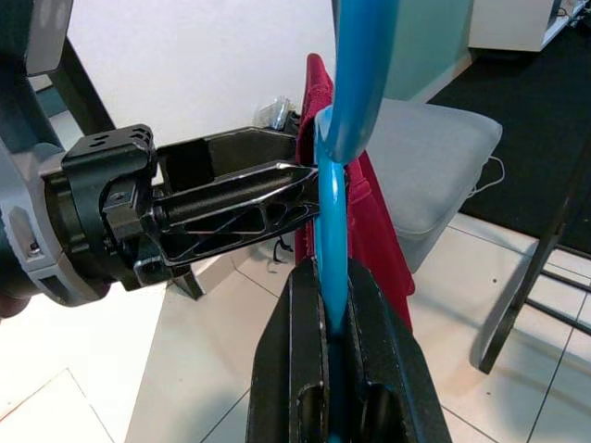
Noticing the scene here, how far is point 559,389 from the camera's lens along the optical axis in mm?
839

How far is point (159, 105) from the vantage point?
2.905 feet

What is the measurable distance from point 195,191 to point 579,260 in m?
1.27

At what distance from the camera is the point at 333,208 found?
0.08 meters

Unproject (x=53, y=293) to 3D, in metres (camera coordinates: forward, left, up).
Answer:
(0.137, 0.089, -0.026)

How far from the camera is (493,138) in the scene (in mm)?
993

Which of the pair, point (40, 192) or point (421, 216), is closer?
point (40, 192)

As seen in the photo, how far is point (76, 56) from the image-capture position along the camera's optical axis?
0.75 metres

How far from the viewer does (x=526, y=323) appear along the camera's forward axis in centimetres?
94.8

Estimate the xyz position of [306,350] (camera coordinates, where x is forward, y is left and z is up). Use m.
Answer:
(0.069, -0.002, -0.024)

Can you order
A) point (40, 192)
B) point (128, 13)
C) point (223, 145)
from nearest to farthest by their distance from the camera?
1. point (40, 192)
2. point (223, 145)
3. point (128, 13)

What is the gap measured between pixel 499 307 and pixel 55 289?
108.4 cm

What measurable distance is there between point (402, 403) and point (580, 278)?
4.060 feet

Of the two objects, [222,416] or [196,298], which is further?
[196,298]

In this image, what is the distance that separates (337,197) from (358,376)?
0.115ft

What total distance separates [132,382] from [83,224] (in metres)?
1.06

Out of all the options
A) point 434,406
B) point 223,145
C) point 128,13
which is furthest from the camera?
point 128,13

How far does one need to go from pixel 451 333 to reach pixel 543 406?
0.765ft

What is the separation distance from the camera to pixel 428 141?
0.99 m

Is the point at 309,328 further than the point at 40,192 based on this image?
No

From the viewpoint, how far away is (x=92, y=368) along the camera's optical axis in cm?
106.7

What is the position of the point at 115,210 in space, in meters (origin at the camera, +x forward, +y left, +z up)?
(0.125, 0.061, 0.004)

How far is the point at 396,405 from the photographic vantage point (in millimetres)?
62
